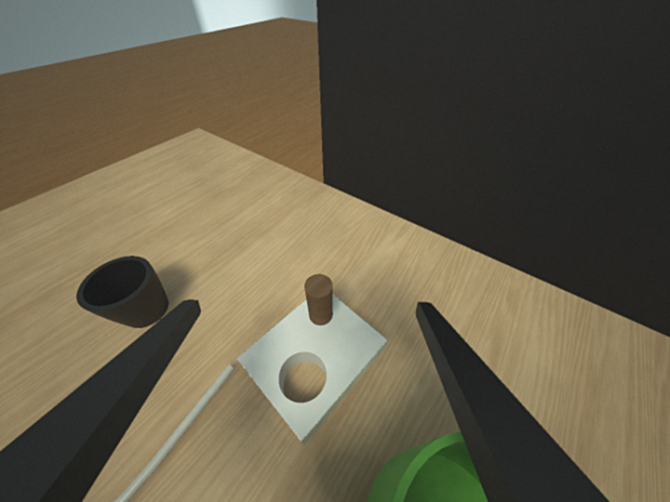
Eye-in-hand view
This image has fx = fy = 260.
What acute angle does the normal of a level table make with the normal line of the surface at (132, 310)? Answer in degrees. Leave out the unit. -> 82
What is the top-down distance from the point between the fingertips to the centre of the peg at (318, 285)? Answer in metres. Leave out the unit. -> 0.03
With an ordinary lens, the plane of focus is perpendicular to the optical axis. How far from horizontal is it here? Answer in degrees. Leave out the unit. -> 41
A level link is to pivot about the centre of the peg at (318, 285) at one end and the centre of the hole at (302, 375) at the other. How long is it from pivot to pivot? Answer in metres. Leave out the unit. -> 0.04
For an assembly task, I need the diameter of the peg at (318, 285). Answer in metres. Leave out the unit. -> 0.02
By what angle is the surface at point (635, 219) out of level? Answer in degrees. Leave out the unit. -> 90
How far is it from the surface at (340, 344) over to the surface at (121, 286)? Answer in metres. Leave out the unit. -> 0.18
